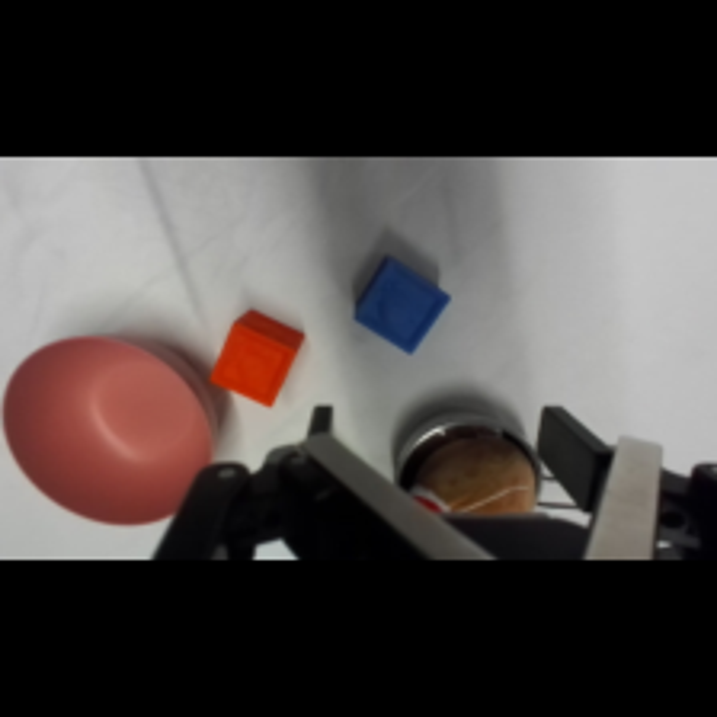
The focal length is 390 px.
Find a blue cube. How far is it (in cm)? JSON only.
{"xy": [401, 302], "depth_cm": 29.6}
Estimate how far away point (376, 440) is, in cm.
38.4
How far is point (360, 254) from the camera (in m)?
0.335
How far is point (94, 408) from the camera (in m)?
0.368
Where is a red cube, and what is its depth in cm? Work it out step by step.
Location: (257, 353)
Endpoints: (224, 340), (287, 372)
Size in pixels = √((287 - 224)² + (372 - 340)²) = 71 px
Physical size ≈ 5.5 cm
Depth = focal length · physical size / size in pixels = 390 · 5.5 / 71 = 30.2 cm
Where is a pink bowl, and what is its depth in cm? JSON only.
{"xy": [104, 430], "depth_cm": 37.5}
